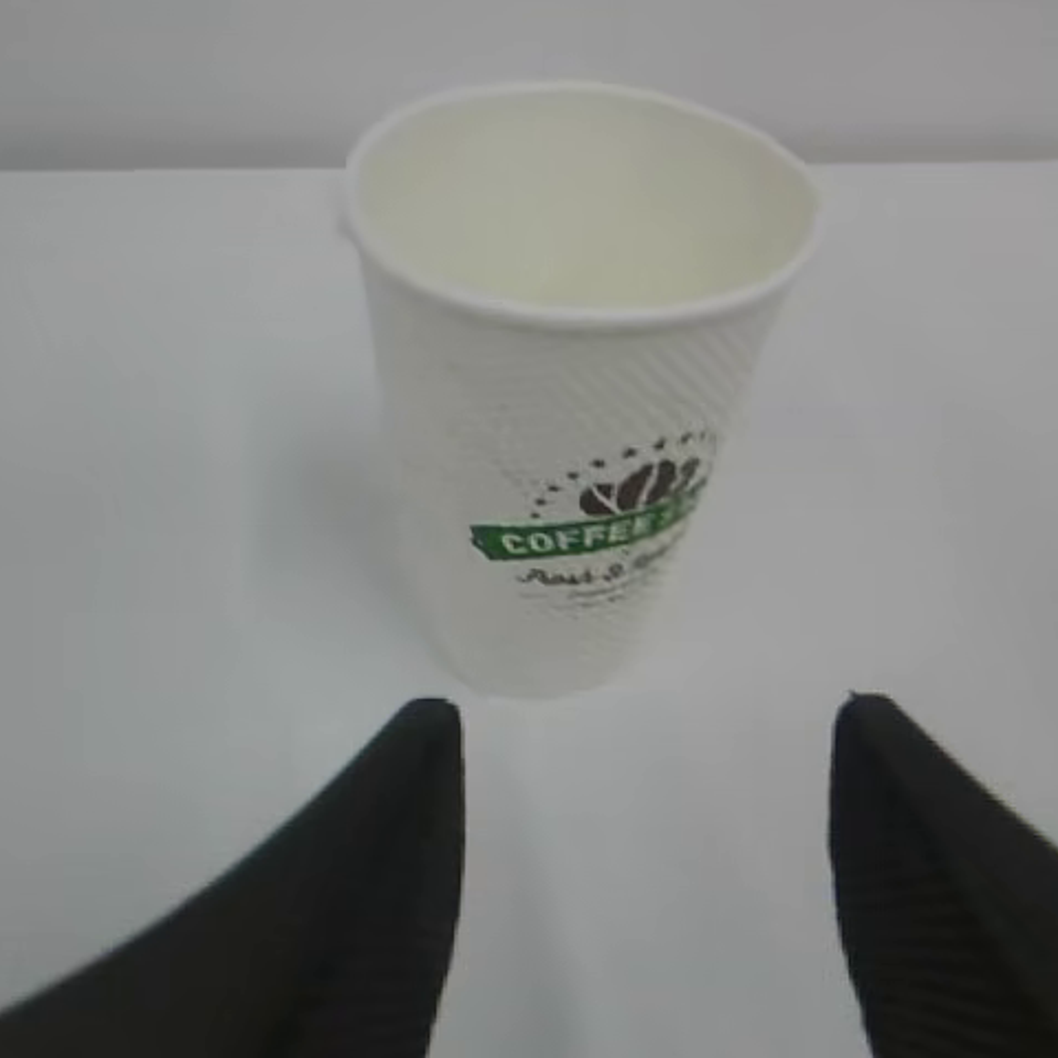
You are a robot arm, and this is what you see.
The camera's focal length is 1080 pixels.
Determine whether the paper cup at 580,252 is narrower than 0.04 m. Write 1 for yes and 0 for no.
0
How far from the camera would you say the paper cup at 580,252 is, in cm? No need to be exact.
Roughly 24 cm.
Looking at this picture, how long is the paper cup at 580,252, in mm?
It measures roughly 116 mm.
